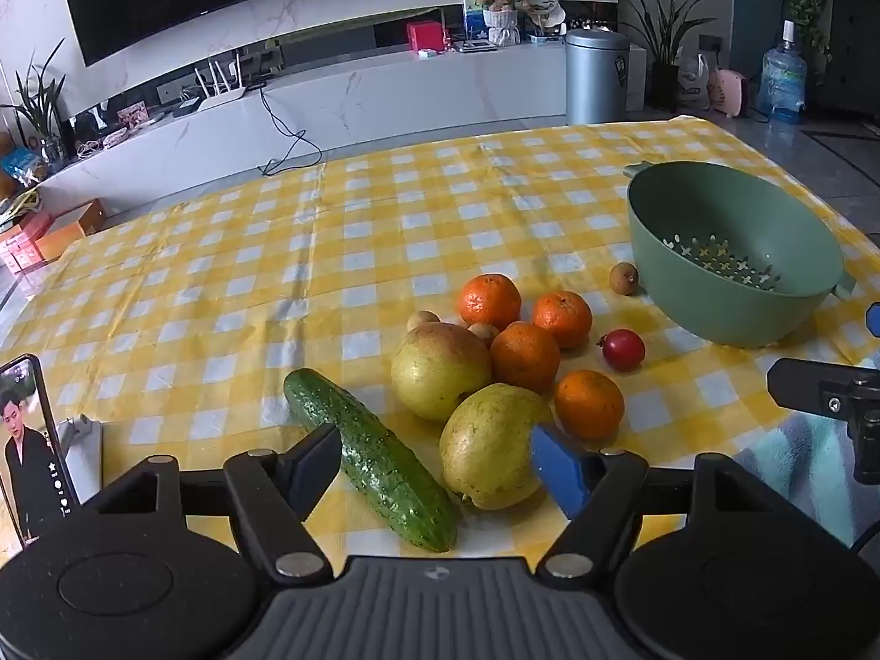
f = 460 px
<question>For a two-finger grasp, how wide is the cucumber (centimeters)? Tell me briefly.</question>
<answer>The true width of the cucumber is 3.7 cm.</answer>
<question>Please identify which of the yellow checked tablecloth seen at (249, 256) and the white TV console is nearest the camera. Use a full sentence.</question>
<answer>When the yellow checked tablecloth and the white TV console are compared by distance to the camera, the closer is the yellow checked tablecloth.</answer>
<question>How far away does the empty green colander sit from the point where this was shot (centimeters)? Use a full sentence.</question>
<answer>The range from the camera to the empty green colander is 38.1 cm.</answer>
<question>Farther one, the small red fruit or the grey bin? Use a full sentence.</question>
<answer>Comparing how far the small red fruit and the grey bin are from the camera, the farther is the grey bin.</answer>
